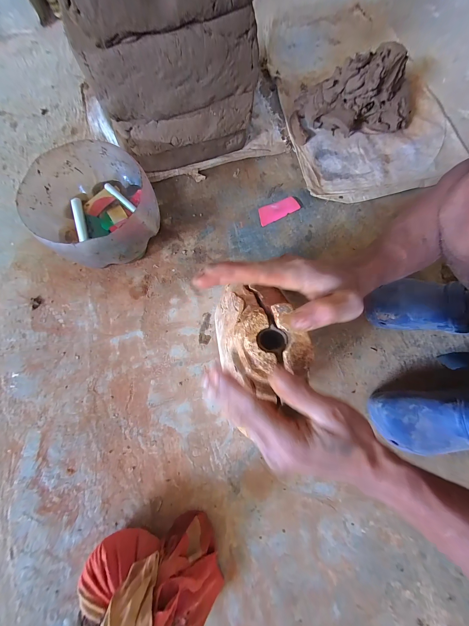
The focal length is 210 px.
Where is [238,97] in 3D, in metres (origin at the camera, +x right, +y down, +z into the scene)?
(0.009, -0.449, 0.437)

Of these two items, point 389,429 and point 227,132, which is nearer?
point 389,429

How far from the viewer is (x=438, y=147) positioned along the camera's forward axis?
1.838 ft

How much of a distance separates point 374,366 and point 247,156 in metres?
0.605

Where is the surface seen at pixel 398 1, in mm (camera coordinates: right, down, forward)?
(547, -1040, 702)

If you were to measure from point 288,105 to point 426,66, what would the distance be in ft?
1.446

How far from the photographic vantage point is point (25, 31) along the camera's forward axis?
2.279ft

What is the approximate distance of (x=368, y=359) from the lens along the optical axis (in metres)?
0.452

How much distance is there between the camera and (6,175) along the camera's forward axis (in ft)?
1.837

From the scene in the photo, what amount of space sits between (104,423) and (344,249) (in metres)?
0.649

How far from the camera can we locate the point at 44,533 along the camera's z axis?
0.371m

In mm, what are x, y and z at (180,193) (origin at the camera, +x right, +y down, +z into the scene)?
(-142, -313, 548)

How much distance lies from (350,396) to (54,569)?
24.03 inches

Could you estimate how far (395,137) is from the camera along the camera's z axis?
0.566 m

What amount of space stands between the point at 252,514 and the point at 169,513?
15.1 cm

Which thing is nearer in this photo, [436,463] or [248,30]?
[248,30]

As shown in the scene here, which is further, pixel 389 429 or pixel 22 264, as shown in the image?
pixel 22 264

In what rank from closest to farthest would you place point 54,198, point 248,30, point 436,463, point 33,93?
point 248,30 < point 436,463 < point 54,198 < point 33,93

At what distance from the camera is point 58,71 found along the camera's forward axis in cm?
67.1

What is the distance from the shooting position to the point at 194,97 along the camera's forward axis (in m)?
0.404

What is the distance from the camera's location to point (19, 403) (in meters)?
0.421

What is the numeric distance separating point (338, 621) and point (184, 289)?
645mm

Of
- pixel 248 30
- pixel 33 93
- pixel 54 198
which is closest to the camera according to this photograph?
pixel 248 30
